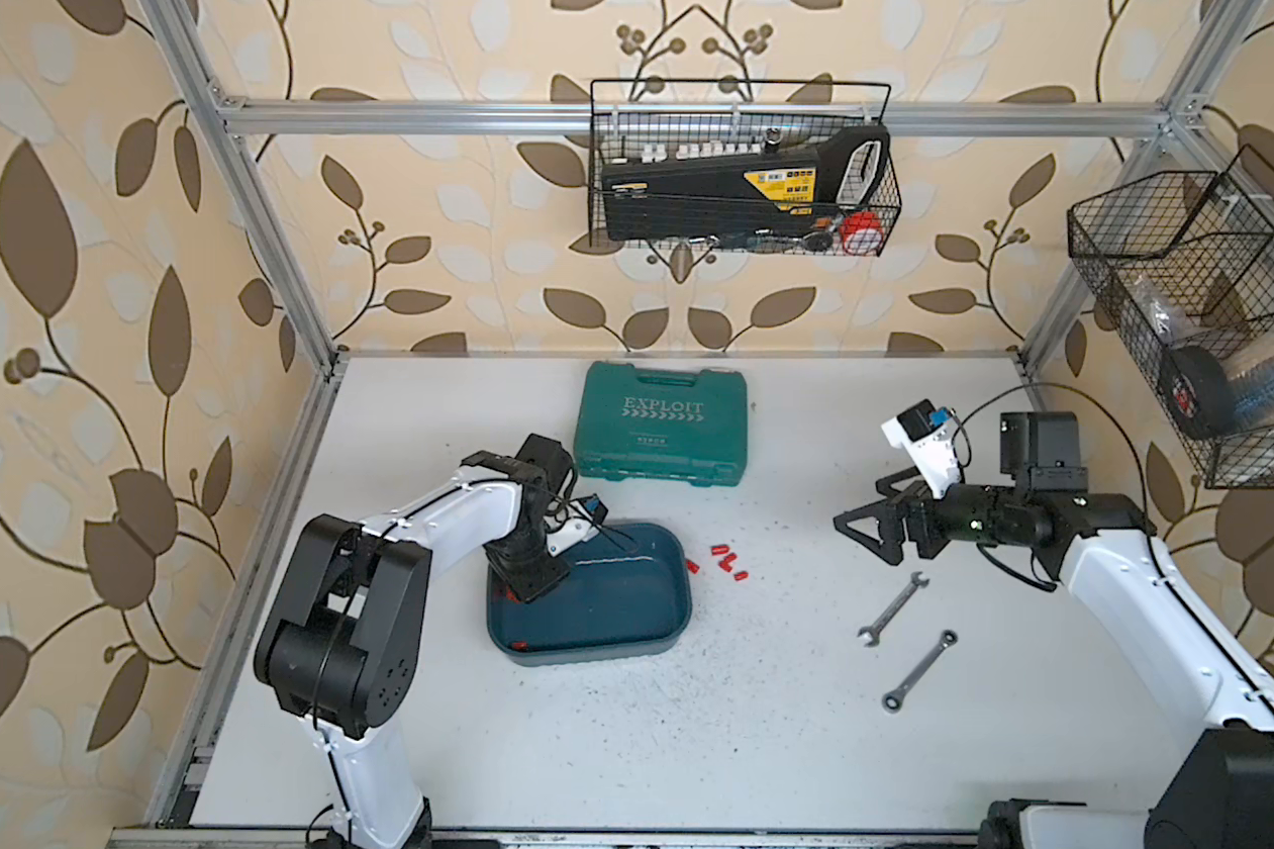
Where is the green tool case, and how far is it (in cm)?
(632, 425), 108.1 cm
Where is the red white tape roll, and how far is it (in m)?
(861, 231), 0.875 m
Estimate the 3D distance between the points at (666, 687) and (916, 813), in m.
0.299
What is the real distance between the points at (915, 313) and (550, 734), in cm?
84.3
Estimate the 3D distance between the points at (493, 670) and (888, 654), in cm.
48.1
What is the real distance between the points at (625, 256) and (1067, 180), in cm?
61.8
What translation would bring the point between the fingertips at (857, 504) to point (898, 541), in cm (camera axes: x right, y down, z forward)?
1.0, 2.5, -10.1
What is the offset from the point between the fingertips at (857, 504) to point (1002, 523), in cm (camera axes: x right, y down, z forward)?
9.4, 0.3, -13.4
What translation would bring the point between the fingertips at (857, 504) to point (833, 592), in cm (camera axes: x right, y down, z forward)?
1.2, 12.9, 14.5
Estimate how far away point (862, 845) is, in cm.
78.5
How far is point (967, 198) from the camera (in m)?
1.034
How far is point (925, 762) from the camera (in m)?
0.839
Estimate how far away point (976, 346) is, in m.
1.255
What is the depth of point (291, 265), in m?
1.121
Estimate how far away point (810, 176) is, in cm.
83.6
